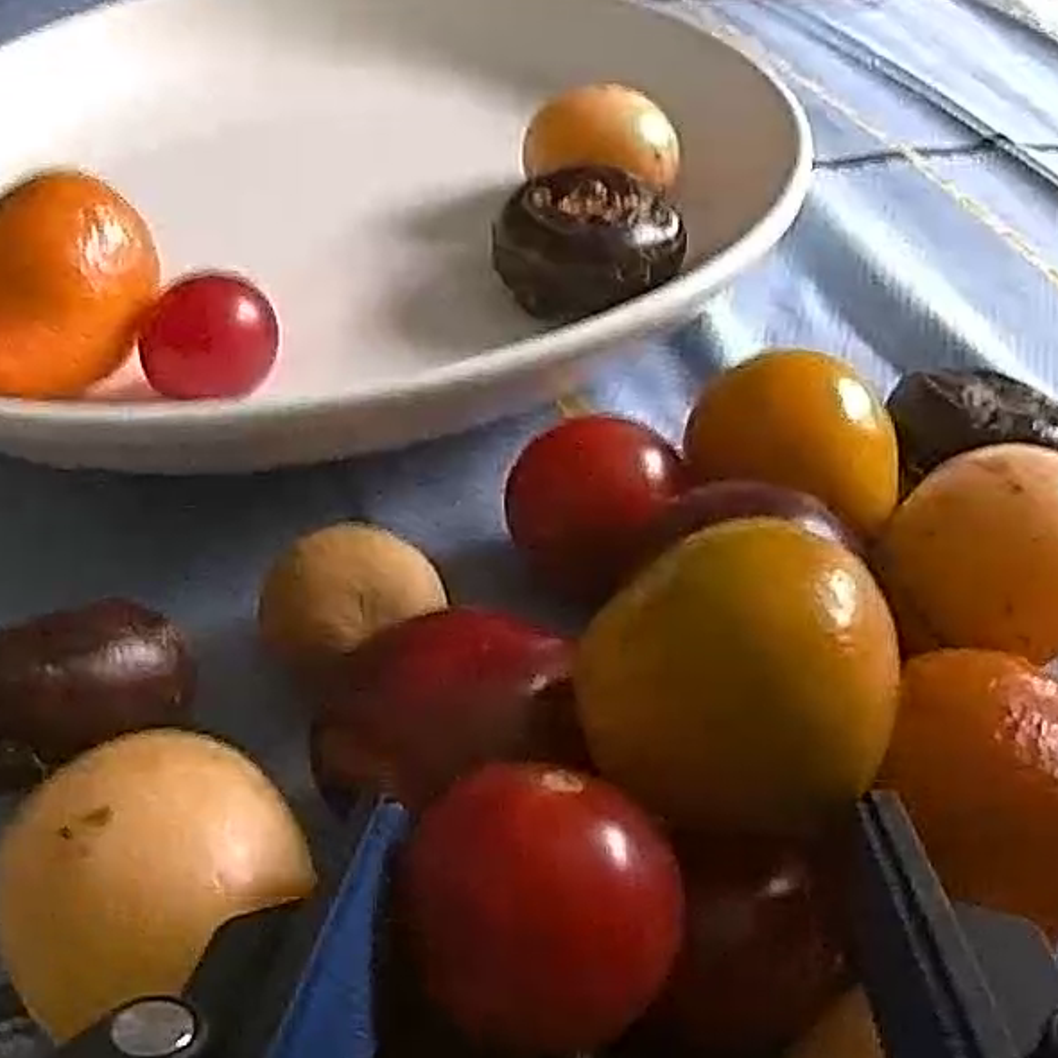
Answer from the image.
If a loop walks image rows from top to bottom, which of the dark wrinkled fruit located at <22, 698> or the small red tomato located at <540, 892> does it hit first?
the dark wrinkled fruit
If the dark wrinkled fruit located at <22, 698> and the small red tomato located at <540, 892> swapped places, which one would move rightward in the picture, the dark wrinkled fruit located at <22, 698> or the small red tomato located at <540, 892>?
the dark wrinkled fruit
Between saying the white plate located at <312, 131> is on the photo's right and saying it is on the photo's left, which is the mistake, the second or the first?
the first
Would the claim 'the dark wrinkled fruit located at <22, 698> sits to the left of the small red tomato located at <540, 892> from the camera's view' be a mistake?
no
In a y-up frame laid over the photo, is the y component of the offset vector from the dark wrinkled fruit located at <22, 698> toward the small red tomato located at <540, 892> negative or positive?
negative
